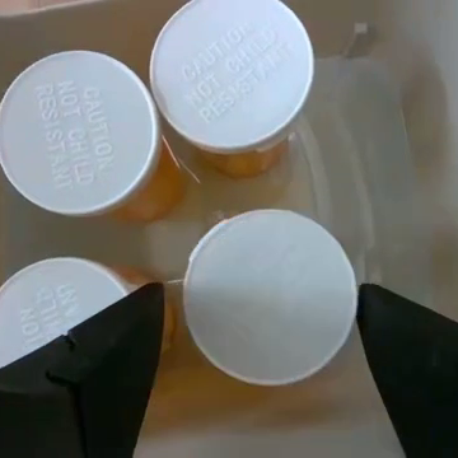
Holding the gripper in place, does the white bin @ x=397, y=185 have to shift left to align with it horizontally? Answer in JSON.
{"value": true}
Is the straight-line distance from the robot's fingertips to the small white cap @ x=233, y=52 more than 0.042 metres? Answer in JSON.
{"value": true}
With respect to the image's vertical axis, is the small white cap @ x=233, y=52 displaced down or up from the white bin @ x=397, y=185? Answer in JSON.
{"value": "up"}
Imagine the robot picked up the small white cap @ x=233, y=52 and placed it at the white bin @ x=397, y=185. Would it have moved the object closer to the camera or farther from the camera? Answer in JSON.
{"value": "farther"}
